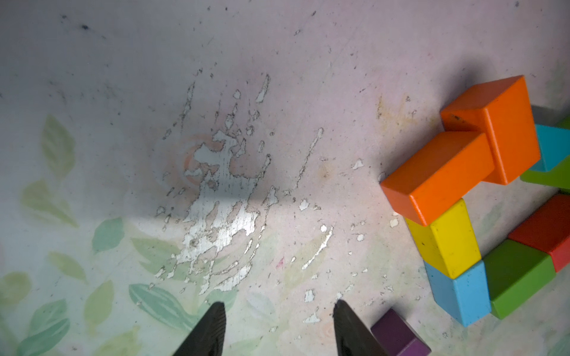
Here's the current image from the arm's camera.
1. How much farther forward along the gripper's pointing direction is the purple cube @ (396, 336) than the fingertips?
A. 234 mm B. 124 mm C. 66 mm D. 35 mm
D.
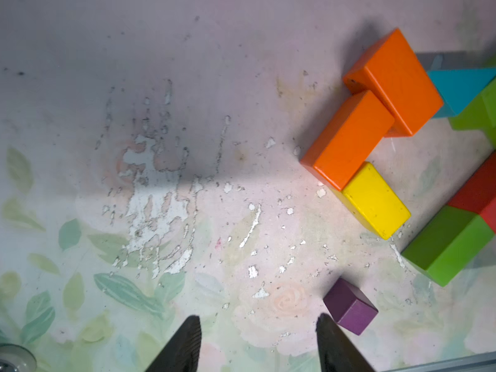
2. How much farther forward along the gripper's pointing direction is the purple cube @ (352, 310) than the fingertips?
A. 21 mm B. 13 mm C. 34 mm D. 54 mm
D.
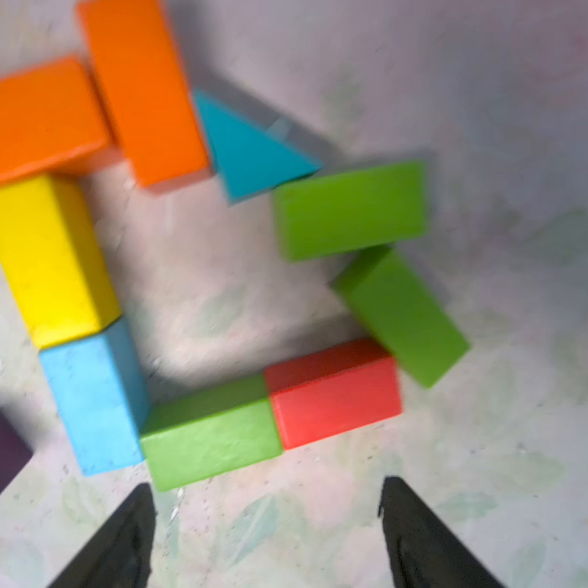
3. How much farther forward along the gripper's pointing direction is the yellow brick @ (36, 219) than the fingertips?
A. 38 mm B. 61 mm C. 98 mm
B.
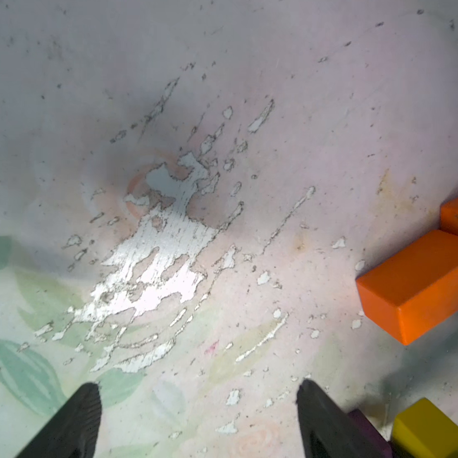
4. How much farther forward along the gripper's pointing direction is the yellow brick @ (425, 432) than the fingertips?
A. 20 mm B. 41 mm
B.
